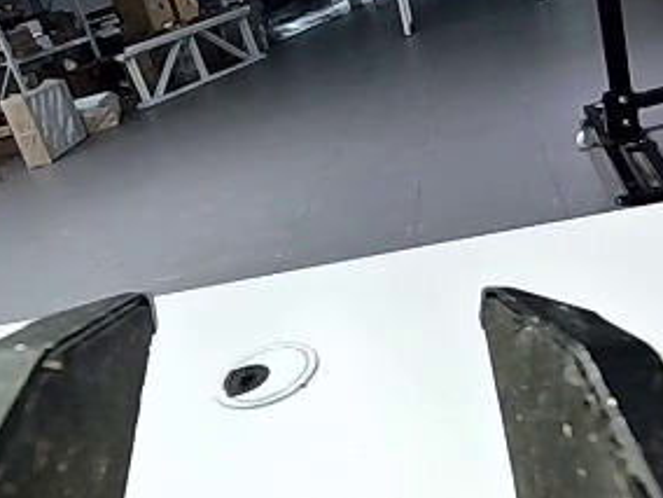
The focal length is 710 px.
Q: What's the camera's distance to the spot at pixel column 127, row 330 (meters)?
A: 0.090 m.
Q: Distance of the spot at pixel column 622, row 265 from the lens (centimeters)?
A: 37.4 cm.
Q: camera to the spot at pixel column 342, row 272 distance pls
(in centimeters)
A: 45.8 cm.
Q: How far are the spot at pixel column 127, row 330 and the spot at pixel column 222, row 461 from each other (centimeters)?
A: 24.3 cm.
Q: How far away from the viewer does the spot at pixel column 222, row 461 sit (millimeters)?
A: 316 mm.
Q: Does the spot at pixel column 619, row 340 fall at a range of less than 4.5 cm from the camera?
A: No.
